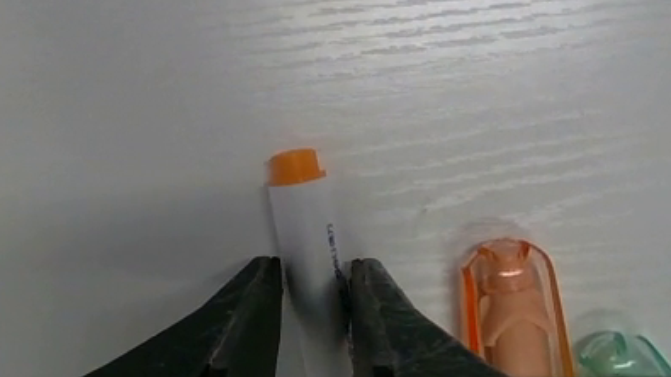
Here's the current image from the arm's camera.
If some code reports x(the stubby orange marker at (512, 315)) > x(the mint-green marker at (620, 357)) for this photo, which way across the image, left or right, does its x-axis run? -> left
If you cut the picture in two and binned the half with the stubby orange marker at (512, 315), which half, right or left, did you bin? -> right
